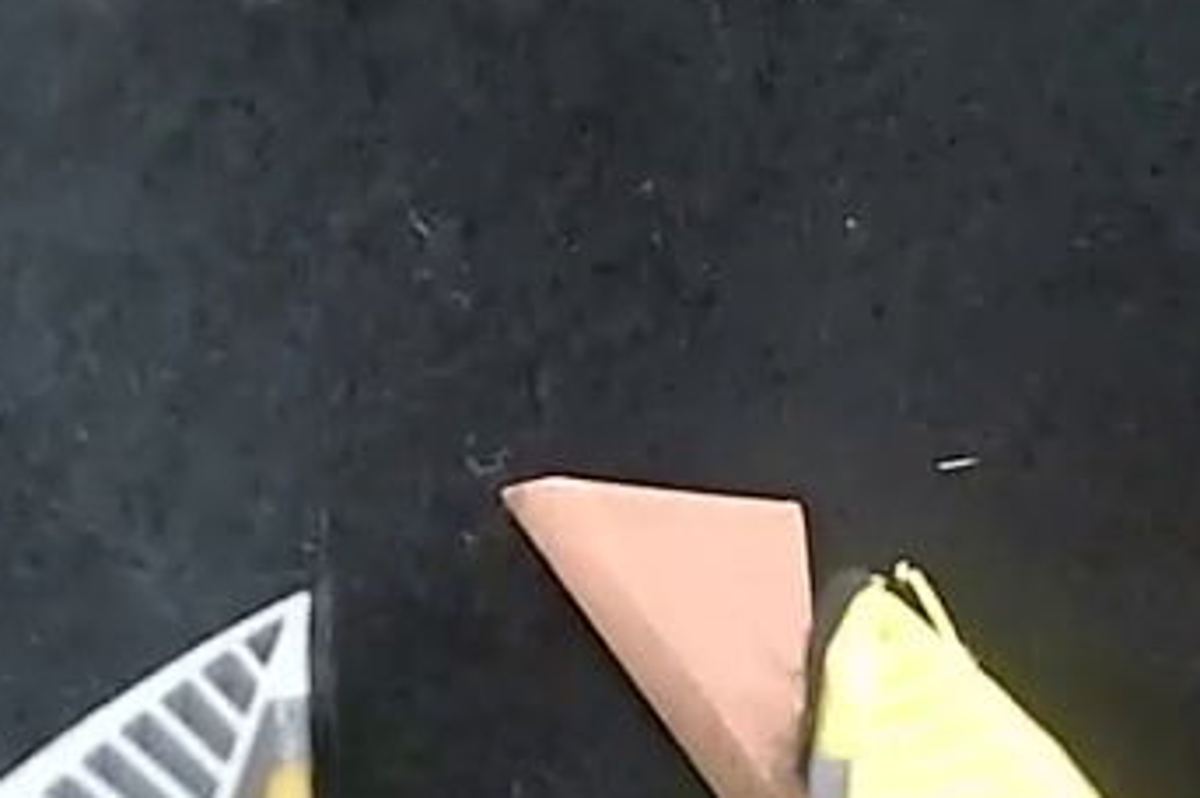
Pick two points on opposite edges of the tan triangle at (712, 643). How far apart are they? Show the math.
Real size ≈ 2.2 cm
Endpoints: (641, 695), (811, 572)
Apparent size = sqrt((811 - 641)^2 + (695 - 572)^2) = 210 px
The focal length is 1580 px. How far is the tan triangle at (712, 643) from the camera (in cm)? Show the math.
Depth = focal length * real size / apparent size = 1580 * 2.2 / 210 = 16.6 cm
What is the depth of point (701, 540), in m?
0.167
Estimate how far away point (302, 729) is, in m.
0.123
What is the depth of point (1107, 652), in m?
0.169
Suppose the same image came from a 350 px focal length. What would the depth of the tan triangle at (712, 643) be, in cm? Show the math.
Depth = focal length * real size / apparent size = 350 * 2.2 / 210 = 3.7 cm
